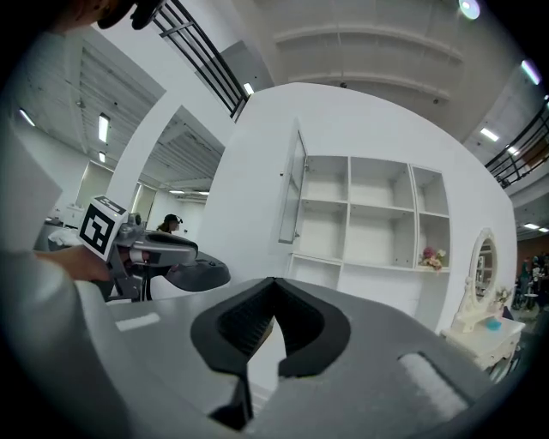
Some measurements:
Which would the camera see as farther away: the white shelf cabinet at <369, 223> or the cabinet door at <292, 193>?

white shelf cabinet

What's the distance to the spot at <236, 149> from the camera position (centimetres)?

142.6

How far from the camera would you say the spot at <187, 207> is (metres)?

4.984

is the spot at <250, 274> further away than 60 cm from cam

Yep

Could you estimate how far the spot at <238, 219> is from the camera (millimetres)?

1151

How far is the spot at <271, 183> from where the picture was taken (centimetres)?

111.9

